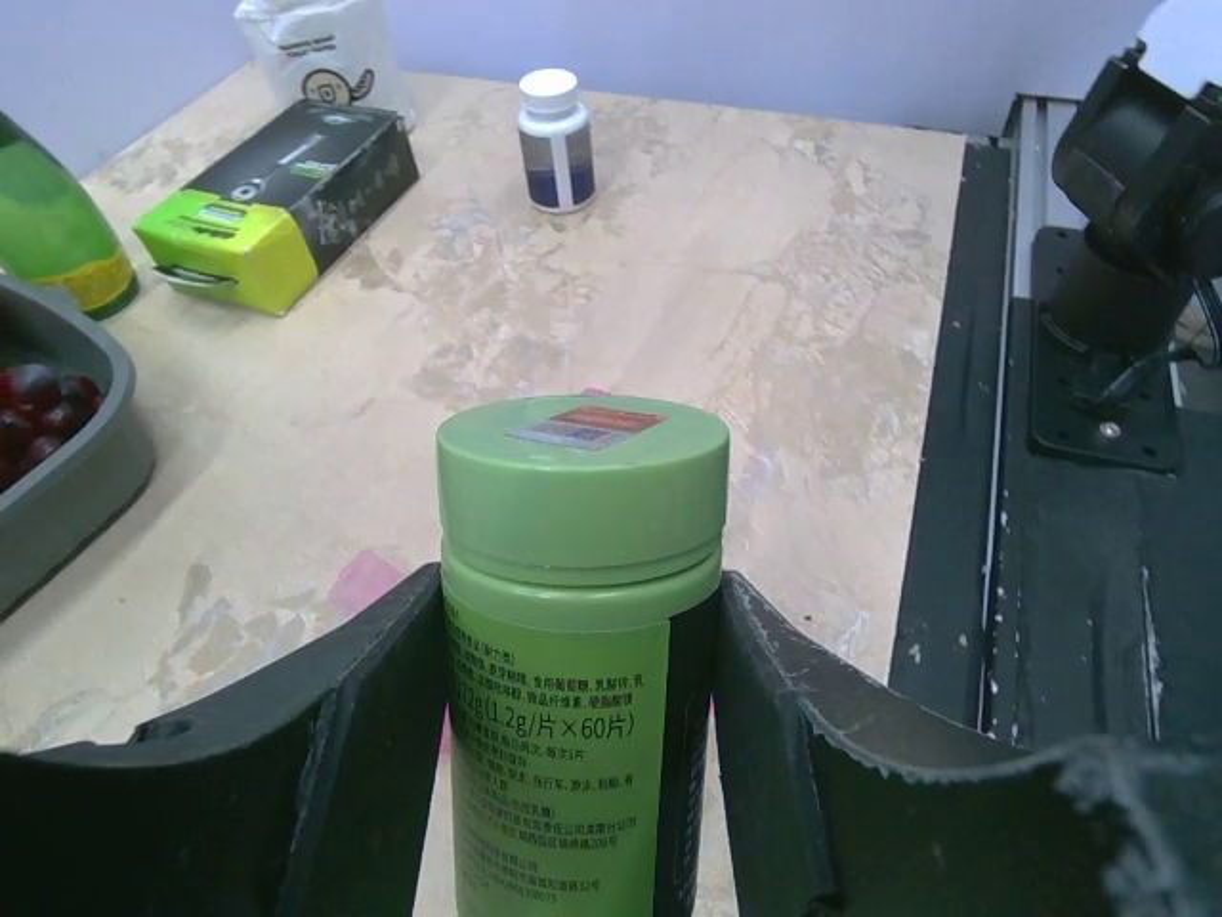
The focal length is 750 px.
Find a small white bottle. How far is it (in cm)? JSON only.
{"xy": [554, 123], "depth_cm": 50.2}
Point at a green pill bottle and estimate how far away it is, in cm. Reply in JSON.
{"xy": [583, 505], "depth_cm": 10.4}
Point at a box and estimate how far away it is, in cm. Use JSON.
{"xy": [252, 230], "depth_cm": 47.1}
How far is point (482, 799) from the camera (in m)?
0.12
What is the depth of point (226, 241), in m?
0.47
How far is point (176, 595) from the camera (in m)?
0.37
